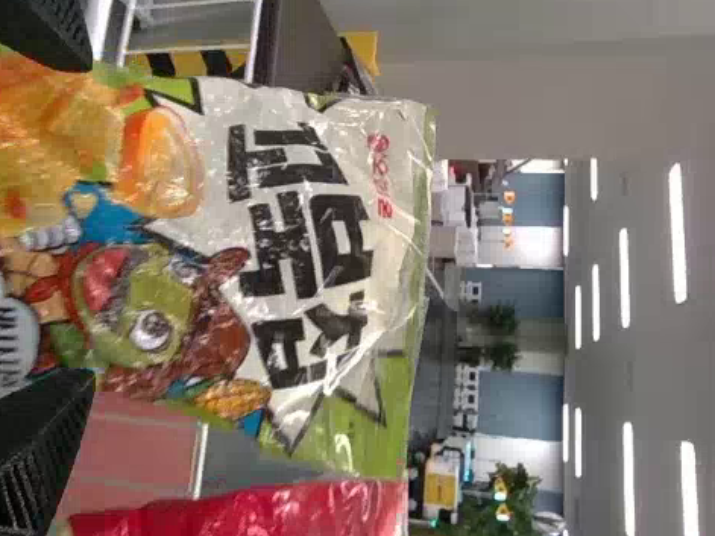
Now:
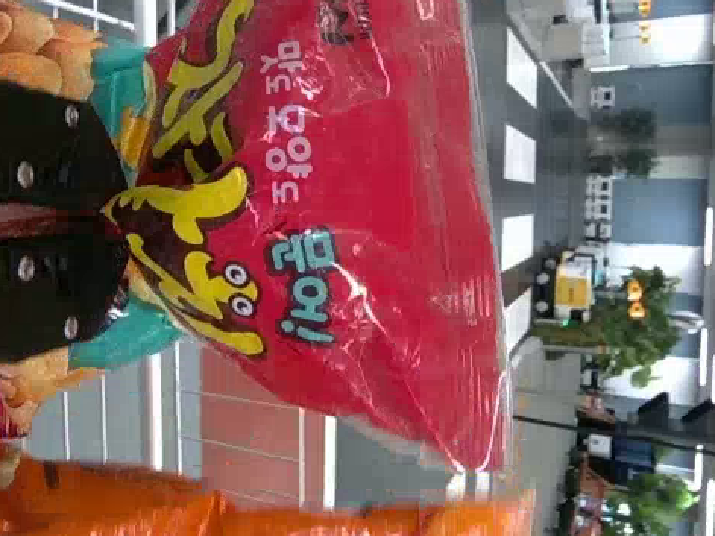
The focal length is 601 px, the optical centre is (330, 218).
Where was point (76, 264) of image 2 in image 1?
moved
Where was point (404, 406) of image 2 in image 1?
moved
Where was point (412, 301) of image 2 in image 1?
moved
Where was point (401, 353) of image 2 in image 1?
moved
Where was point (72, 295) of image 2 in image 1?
moved
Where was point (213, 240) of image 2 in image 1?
moved
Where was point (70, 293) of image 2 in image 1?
moved
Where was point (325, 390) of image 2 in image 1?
moved
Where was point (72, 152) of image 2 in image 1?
moved
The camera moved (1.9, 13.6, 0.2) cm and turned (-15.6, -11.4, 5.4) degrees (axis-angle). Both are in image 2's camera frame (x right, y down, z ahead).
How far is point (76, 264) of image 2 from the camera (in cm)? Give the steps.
Same point in image 1: it moved, so can't triangulate
Depth ≈ 13.5 cm
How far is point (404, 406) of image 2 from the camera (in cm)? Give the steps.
Same point in image 1: it moved, so can't triangulate
Depth ≈ 12.6 cm
